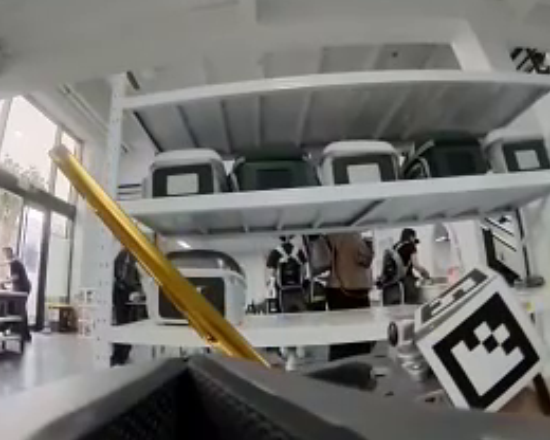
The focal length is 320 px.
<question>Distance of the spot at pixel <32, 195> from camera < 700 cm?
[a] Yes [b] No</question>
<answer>a</answer>
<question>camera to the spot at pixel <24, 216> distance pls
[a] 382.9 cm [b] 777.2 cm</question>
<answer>a</answer>
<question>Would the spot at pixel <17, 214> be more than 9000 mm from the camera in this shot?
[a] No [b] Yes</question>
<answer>a</answer>
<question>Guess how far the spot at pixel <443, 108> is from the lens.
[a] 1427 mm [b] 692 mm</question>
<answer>a</answer>
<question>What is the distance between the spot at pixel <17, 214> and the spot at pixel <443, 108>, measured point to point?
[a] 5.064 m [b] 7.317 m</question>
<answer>a</answer>
